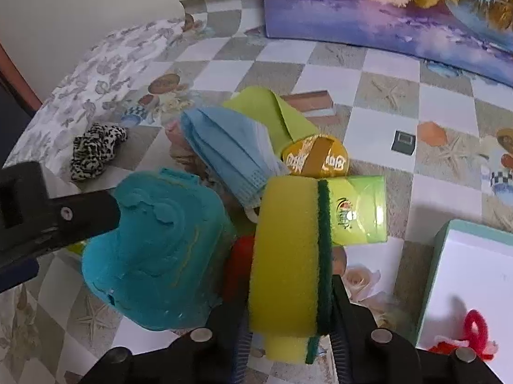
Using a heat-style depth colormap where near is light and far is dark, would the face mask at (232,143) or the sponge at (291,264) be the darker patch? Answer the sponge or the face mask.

the face mask

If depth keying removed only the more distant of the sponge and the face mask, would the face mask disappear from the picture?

yes

